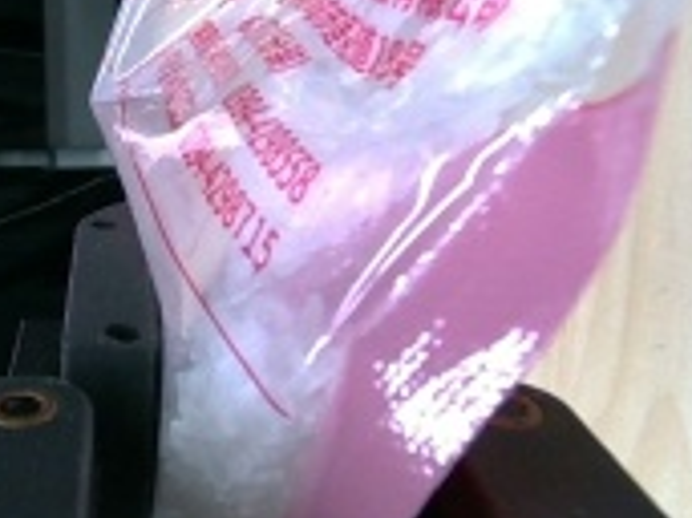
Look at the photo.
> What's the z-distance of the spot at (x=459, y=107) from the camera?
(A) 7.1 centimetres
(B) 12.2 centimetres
A
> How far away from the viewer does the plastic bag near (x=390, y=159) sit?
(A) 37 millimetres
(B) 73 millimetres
B
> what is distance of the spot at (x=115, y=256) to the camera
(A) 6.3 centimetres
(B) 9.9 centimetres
B
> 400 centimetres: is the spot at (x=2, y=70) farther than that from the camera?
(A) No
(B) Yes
A
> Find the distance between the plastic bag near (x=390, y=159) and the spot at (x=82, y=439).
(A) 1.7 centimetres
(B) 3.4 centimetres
B
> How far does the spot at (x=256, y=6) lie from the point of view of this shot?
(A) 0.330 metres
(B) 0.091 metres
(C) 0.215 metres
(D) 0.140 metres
B
